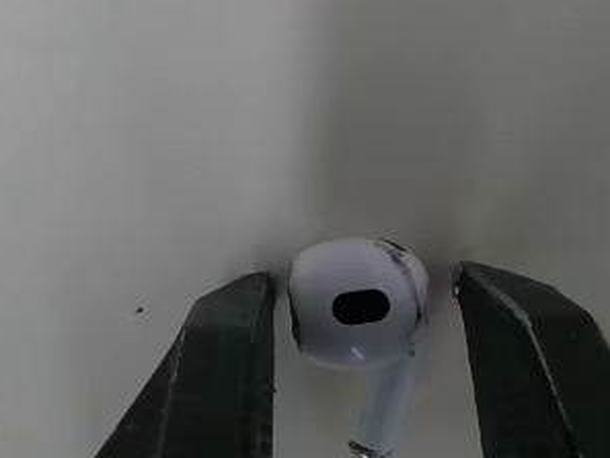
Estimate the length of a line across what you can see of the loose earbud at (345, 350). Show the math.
Actual size ≈ 1.4 cm
Edge pixels: (300, 350), (415, 350)
Apparent size = 415 - 300 = 115 px
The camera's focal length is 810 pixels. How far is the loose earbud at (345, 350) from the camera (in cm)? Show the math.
Depth = focal length × actual size / apparent size = 810 × 1.4 / 115 = 9.9 cm
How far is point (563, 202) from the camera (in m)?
0.097
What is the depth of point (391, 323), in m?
0.093
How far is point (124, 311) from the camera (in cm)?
10.2
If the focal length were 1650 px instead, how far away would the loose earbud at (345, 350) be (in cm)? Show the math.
Depth = focal length × actual size / apparent size = 1650 × 1.4 / 115 = 20.1 cm
